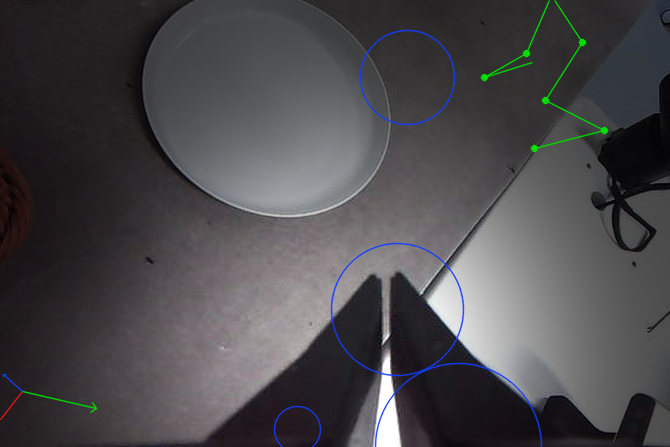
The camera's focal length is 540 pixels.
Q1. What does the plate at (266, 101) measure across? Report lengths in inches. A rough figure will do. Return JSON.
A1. {"result_in": 7}

